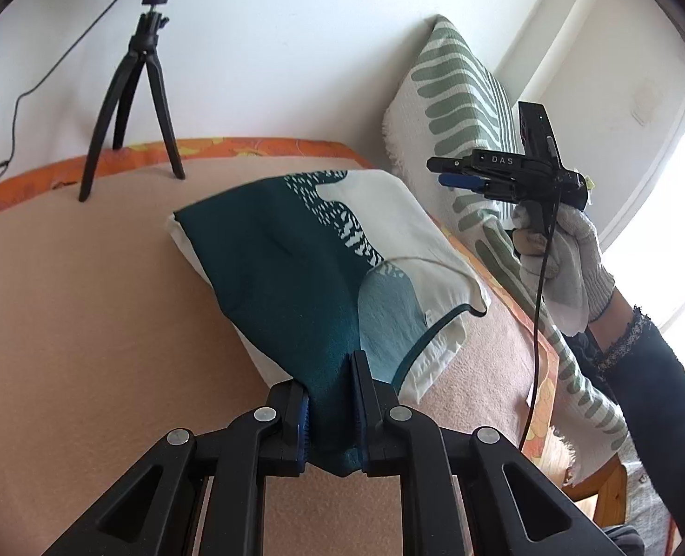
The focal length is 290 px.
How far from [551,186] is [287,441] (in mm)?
316

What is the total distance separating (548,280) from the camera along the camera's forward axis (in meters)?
0.253

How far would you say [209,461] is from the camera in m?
0.060

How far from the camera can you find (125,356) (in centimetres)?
14.2

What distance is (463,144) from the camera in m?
0.548

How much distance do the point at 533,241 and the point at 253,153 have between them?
401 millimetres

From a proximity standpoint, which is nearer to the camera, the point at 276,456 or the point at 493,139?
the point at 276,456

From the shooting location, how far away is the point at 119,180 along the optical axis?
242mm

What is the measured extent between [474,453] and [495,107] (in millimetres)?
957

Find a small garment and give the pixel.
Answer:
(301, 260)

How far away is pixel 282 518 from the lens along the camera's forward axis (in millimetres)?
120

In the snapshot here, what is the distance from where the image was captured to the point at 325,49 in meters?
0.403

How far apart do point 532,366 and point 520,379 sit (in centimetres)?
5.5

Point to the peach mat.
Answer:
[83,325]

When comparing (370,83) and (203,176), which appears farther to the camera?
(370,83)

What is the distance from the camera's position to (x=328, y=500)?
13.8 centimetres

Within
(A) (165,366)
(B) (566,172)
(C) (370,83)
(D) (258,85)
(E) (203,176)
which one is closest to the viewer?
(A) (165,366)

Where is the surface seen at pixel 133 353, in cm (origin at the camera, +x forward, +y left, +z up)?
(14.7, 13.7, -4.9)

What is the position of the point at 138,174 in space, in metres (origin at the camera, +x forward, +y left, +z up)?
(0.261, 0.240, 0.125)
